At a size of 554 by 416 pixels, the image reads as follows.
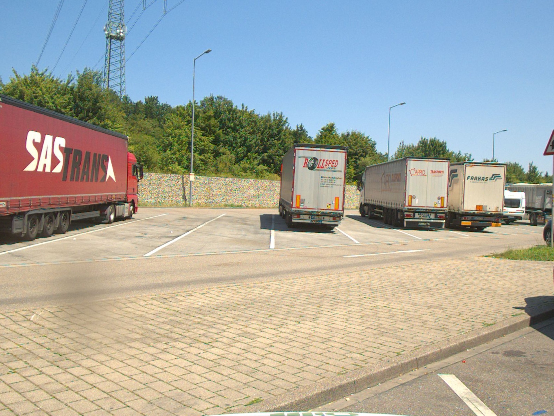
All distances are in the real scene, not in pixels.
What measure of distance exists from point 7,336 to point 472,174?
30996 mm

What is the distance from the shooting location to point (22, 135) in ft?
54.4

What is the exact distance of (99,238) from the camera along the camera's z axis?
1942 centimetres

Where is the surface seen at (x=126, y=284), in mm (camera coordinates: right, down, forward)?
(-2630, 1277, 9823)

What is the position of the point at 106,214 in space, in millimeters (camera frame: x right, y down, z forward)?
(-7737, 283, 25538)

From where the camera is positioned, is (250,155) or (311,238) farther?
(250,155)

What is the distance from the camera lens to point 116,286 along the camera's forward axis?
31.4ft

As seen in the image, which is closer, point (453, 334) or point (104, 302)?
point (453, 334)

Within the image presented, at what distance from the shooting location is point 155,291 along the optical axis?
914 cm

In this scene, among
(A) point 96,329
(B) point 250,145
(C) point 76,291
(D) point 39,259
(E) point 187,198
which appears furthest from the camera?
(B) point 250,145

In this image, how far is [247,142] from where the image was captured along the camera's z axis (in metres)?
57.3

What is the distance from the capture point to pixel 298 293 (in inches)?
333

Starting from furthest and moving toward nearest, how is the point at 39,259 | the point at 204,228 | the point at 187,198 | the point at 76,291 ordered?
the point at 187,198 → the point at 204,228 → the point at 39,259 → the point at 76,291

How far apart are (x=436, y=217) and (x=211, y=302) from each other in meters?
26.6

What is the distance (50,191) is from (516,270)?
14483mm

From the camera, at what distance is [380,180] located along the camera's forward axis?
39.2 metres

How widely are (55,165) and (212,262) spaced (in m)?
8.00

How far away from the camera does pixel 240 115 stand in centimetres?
5765

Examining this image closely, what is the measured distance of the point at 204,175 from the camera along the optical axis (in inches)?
2029

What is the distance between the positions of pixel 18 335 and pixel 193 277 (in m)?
5.39

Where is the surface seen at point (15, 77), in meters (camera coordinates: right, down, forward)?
(-20.55, -9.77, 44.22)

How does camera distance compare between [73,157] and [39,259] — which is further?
[73,157]

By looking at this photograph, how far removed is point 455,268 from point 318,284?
4.20 m
